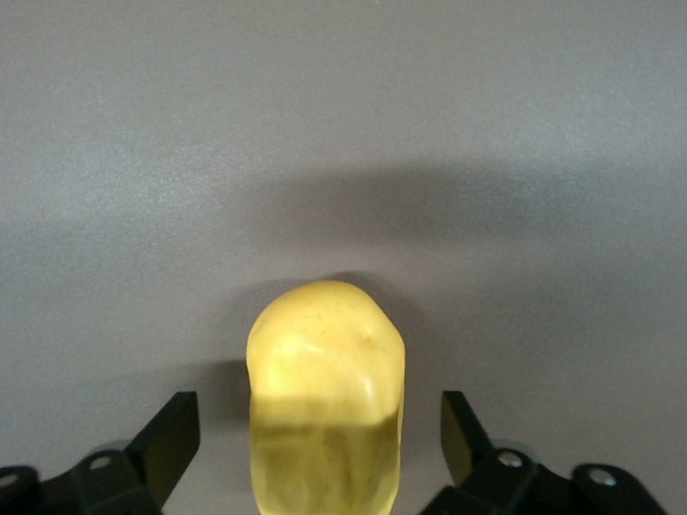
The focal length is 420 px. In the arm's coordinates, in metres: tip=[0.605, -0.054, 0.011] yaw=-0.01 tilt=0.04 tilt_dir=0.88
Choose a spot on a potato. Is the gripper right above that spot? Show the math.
Potato: pixel (324, 403)
Where the gripper would land: (320, 419)
Error right in the picture ≈ 0.004 m
Error up in the picture ≈ 0.018 m
Picture right, in the arm's axes = (cos(yaw), sin(yaw)) = (cos(-0.01), sin(-0.01)) = (1.000, -0.010)
Picture up, in the arm's axes = (-sin(yaw), cos(yaw)) = (0.010, 1.000)
Move = error right · picture right + error up · picture up = 0.004 · (1.000, -0.010) + 0.018 · (0.010, 1.000) = (0.004, 0.018) m
New position = tip + move = (0.605, -0.054) + (0.004, 0.018) = (0.609, -0.036) m
Length of the move = √(0.004² + 0.018²) = 0.018 m
Lined up (within 0.02 m)? 0.018 < 0.02, so yes
